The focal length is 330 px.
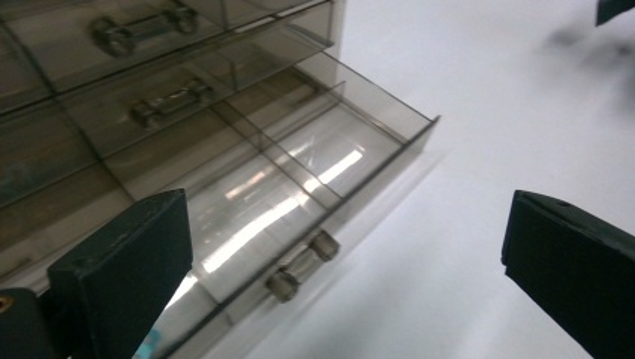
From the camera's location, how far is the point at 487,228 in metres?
0.172

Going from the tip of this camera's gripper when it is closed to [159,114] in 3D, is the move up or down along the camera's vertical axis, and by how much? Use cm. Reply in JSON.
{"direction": "up", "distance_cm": 3.3}

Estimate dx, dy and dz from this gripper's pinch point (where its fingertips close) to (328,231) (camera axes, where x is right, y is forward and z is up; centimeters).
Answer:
(-0.5, 4.5, -1.9)

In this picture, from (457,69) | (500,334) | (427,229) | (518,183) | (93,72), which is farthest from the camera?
(457,69)

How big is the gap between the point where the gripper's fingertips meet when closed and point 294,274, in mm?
42

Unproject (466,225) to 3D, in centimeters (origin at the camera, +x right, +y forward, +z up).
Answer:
(8.0, 17.3, -2.5)

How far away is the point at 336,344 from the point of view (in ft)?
0.429

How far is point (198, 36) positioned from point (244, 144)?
7.2cm

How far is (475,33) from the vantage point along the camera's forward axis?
31.4 centimetres

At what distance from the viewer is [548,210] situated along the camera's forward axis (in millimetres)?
73

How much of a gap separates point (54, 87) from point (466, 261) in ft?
0.604

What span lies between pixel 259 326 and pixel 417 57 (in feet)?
0.800

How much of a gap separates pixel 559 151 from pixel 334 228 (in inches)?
6.62

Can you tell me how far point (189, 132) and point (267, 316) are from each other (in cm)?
11.9

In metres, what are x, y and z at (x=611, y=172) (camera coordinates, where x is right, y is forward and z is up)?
(0.191, 0.207, 0.004)

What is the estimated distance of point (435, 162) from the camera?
0.655ft

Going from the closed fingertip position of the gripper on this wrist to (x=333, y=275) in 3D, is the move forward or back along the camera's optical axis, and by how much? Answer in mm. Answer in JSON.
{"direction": "forward", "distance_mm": 36}

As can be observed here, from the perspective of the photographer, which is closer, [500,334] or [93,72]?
[93,72]

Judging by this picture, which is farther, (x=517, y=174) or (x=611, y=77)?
(x=611, y=77)

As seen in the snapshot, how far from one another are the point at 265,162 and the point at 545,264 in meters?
0.143

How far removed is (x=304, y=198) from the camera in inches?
6.85

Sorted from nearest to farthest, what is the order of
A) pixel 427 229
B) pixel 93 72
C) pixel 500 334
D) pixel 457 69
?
pixel 93 72
pixel 500 334
pixel 427 229
pixel 457 69

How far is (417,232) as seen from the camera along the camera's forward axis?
0.547 feet

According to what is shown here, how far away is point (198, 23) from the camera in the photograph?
0.129 metres

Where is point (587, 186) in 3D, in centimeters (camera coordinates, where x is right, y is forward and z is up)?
(16.7, 19.8, -0.5)

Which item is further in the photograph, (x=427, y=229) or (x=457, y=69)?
(x=457, y=69)

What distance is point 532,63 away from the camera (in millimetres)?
286
